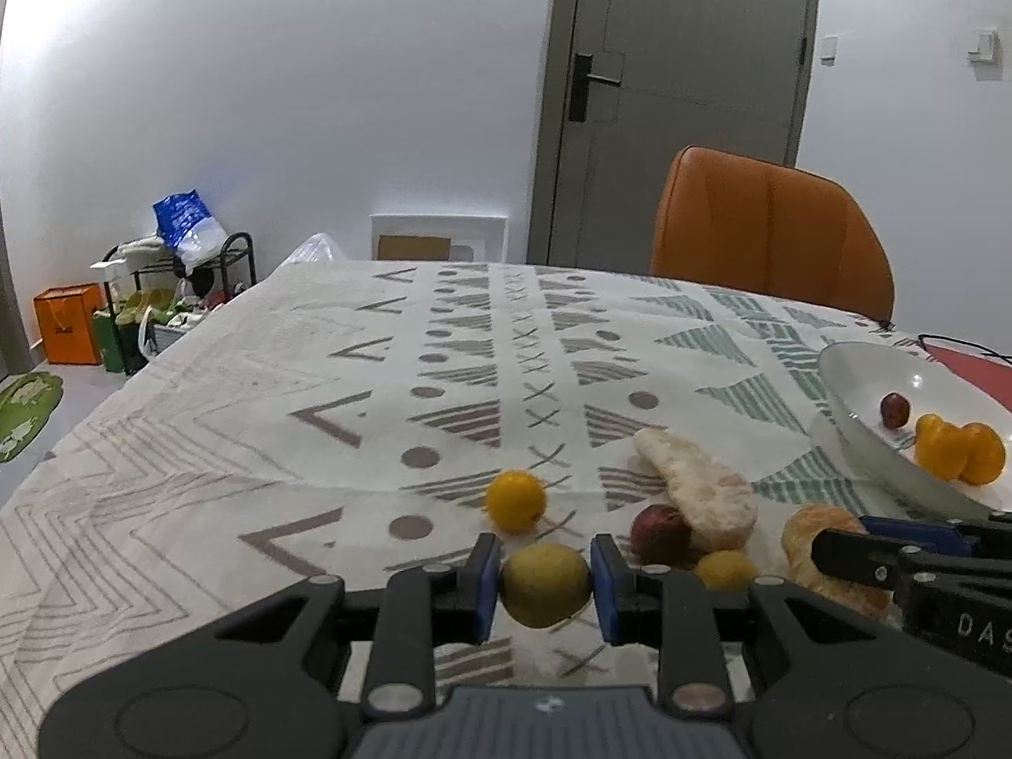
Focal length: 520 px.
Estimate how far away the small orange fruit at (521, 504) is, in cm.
21.2
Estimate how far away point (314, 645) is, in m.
0.070
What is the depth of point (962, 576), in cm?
10.6
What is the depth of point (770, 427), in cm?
30.0
